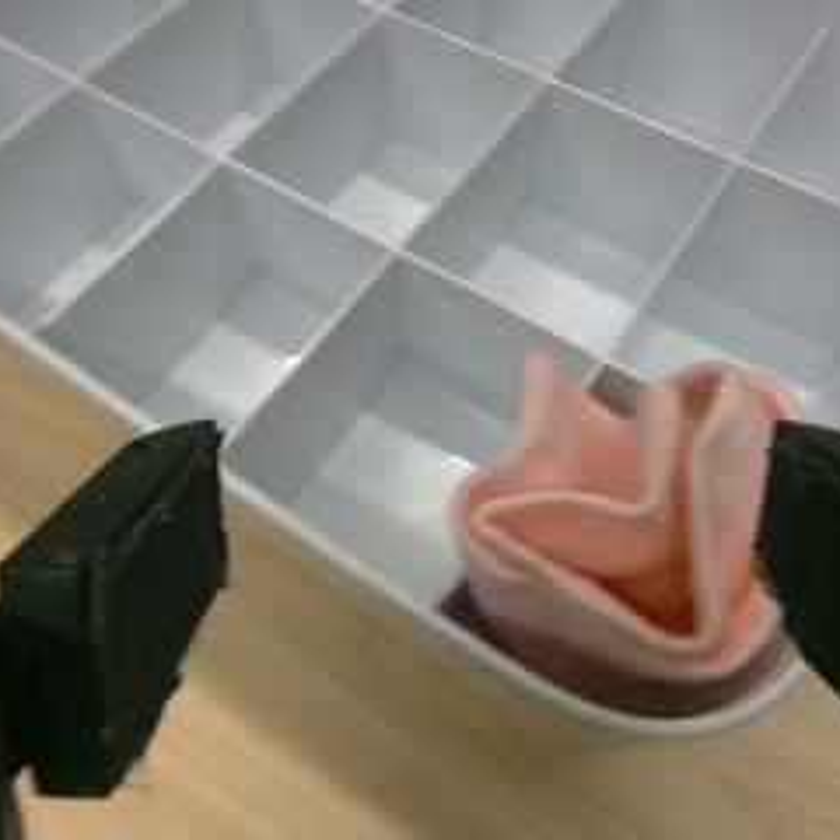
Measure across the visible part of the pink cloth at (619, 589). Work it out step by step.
Actual size: about 5.4 cm
Edges: (615, 695), (626, 419)
Size in the image = sqrt((626 - 615)^2 + (695 - 419)^2) = 276 px
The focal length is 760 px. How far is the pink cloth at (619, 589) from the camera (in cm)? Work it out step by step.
Depth = focal length * actual size / size in the image = 760 * 5.4 / 276 = 14.9 cm
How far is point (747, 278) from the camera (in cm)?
24.3
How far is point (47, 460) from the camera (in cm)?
23.8
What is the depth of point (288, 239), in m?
0.231
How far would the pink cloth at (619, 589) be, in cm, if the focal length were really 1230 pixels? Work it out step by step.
Depth = focal length * actual size / size in the image = 1230 * 5.4 / 276 = 24.1 cm
